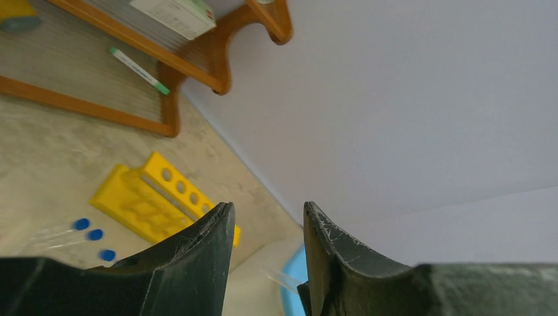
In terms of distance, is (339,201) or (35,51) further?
(339,201)

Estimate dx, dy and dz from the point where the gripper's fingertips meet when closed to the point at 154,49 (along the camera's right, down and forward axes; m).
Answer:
(-0.164, -0.173, 0.229)

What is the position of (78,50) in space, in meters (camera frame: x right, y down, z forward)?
(-0.325, -0.176, 0.446)

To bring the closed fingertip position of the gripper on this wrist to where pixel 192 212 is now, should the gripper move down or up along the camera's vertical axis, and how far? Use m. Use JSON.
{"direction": "down", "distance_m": 0.062}

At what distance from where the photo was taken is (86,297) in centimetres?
4.0

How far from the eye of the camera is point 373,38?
545mm

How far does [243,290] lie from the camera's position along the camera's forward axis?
0.530m

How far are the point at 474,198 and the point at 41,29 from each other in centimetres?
109.9

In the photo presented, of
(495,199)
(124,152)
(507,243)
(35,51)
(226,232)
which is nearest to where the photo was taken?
(226,232)

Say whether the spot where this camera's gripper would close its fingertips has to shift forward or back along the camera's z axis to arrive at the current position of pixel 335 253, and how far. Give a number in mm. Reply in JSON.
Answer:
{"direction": "back", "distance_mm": 68}

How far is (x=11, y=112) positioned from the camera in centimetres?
35.1

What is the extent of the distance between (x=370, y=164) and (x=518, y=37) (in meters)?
0.416

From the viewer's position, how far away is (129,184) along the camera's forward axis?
17.53 inches

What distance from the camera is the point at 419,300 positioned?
0.112ft

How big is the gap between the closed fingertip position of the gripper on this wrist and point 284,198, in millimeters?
801

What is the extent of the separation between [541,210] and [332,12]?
80.3 centimetres

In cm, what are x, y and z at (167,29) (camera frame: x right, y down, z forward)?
(-17.6, -20.0, 42.9)

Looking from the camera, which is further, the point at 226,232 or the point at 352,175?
the point at 352,175

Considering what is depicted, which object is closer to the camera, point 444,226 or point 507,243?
point 507,243

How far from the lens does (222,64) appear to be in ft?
1.699

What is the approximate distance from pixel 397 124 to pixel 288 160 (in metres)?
0.305

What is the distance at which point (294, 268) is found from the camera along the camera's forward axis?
49.8 centimetres

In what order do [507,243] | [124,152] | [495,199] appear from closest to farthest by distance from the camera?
1. [124,152]
2. [507,243]
3. [495,199]

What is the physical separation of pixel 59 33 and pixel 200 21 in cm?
21.5

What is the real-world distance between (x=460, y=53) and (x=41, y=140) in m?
0.717

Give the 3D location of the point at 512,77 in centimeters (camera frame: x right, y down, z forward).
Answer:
(47.2, -17.2, 57.5)

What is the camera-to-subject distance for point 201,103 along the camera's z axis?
68.9 centimetres
